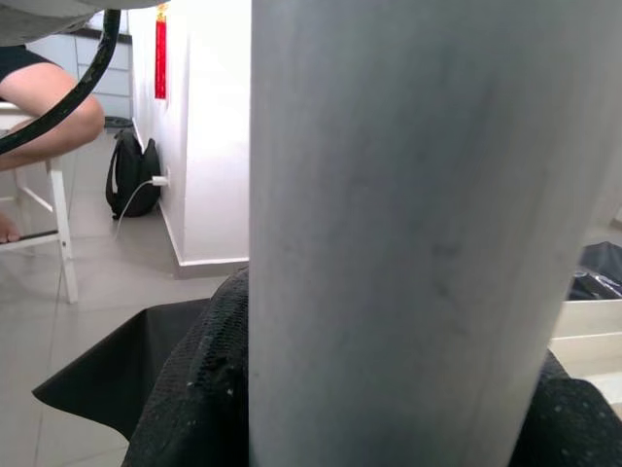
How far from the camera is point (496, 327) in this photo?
0.052 m

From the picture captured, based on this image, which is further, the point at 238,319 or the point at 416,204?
the point at 238,319

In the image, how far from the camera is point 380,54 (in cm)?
4.1

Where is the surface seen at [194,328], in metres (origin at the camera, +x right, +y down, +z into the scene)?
(-0.020, 0.017, 0.067)

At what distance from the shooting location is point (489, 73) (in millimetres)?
41

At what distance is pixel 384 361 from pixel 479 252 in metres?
0.019

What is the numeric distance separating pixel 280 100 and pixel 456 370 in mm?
42

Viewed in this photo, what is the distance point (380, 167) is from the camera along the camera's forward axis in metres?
0.045

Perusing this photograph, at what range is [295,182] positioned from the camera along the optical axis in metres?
0.050

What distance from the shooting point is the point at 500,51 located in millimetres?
40

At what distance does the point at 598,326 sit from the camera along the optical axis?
39.0cm

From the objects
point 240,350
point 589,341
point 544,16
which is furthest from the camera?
point 589,341

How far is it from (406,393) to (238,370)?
0.025 meters

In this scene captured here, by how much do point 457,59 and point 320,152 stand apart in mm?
18

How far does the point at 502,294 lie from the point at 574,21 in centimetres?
3.1

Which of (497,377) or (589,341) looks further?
(589,341)

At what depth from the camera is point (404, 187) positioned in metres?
0.045

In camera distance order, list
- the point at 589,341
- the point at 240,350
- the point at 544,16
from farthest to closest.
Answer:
the point at 589,341 > the point at 240,350 > the point at 544,16

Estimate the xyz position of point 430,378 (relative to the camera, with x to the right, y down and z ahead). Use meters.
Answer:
(0.016, 0.020, 0.054)

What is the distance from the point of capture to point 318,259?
0.168ft

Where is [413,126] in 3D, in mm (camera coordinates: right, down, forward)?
(11, -11, 43)

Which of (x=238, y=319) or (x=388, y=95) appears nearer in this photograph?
(x=388, y=95)
